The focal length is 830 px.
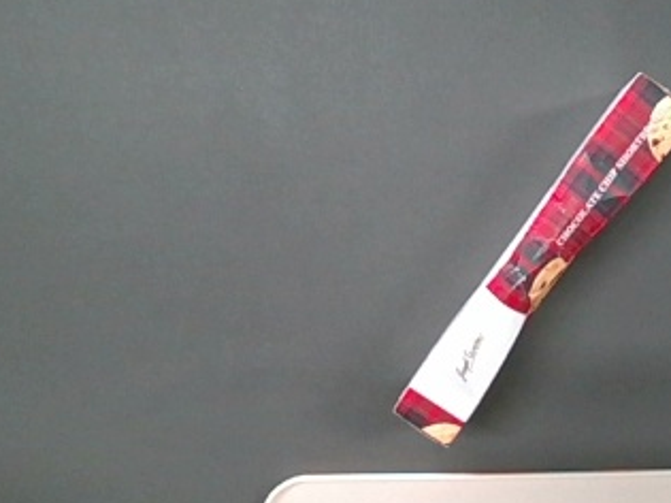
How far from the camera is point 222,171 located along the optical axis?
54.8 cm

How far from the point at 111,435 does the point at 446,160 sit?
29.2 cm

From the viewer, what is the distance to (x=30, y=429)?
58.8 cm

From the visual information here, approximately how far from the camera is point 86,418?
0.582 meters

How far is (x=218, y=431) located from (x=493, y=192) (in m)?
0.244

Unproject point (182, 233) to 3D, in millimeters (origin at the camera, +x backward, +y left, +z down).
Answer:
(-557, 96, -10)

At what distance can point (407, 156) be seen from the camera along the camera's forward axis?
20.86 inches

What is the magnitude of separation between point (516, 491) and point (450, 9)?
0.316 metres

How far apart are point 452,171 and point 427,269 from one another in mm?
64

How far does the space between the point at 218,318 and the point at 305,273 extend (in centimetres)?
6.6

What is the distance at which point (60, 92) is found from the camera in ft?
1.832

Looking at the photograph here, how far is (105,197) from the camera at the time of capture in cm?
56.2

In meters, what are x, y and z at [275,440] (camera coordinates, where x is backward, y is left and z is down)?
(-0.565, 0.040, 0.128)

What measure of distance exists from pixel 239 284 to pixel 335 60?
15.3cm

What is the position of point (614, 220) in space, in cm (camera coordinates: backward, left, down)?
(-51.3, -17.7, -2.1)

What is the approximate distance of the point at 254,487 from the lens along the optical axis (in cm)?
57.1

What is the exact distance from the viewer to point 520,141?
1.700 feet

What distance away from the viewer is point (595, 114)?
1.671 feet
